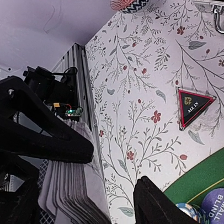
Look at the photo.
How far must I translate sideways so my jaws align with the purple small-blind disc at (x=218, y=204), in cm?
Right 15.2 cm
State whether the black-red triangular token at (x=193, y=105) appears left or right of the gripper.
Right
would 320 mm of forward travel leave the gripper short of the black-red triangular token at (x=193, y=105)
No
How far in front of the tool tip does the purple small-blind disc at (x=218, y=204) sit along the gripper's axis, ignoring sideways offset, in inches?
~0.6 in
